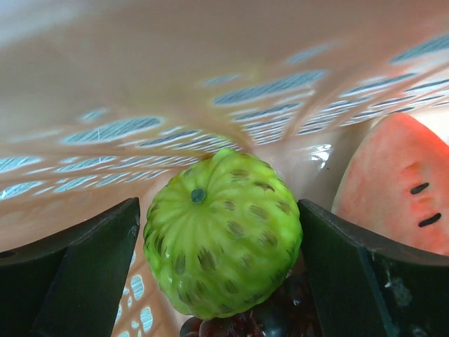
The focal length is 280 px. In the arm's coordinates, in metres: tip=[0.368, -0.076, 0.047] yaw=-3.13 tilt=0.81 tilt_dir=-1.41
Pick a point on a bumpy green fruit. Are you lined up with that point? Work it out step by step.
Bumpy green fruit: pixel (223, 232)
Where the gripper would land if lowered vertically: (216, 204)
Offset right in the picture: about 0.009 m
Offset up in the picture: about -0.003 m
Picture right, in the arm's axes = (cos(yaw), sin(yaw)) = (cos(-3.13), sin(-3.13)) = (-1.000, -0.012)
Picture up, in the arm's axes = (-sin(yaw), cos(yaw)) = (0.012, -1.000)
Move = offset right * picture right + offset up * picture up = 0.009 * (-1.000, -0.012) + (-0.003) * (0.012, -1.000) = (-0.009, 0.003) m
Goal = tip + move = (0.368, -0.076) + (-0.009, 0.003) = (0.359, -0.073) m
Distance to move = sqrt((-0.009)^2 + 0.003^2) = 0.009 m
Lined up (within 0.02 m)? 0.009 < 0.02, so yes
